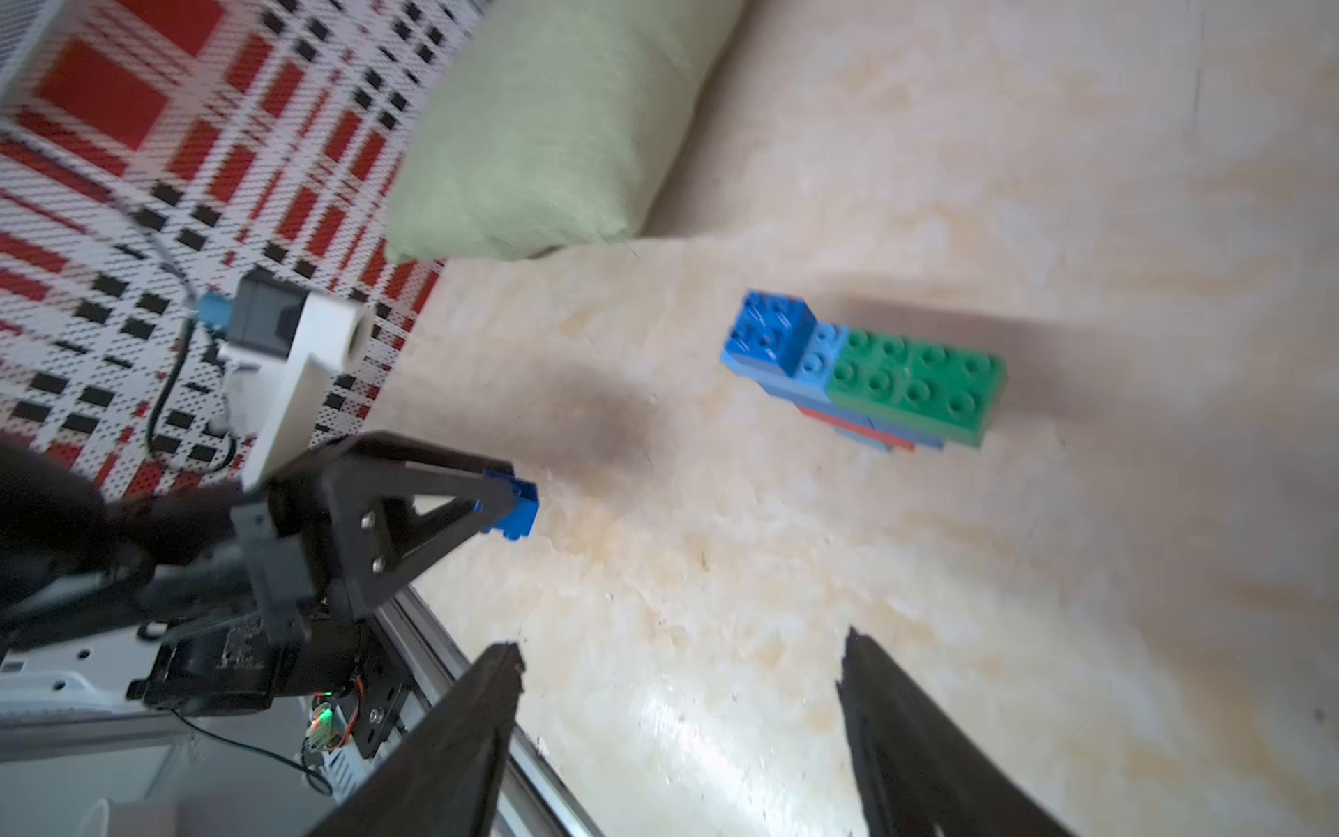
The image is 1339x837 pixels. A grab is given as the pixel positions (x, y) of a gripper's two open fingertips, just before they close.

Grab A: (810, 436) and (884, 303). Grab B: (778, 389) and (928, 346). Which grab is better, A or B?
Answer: A

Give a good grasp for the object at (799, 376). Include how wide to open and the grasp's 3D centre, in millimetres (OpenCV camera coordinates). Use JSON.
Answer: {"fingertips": [[826, 426], [872, 319]], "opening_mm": 55, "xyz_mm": [84, -18, 225]}

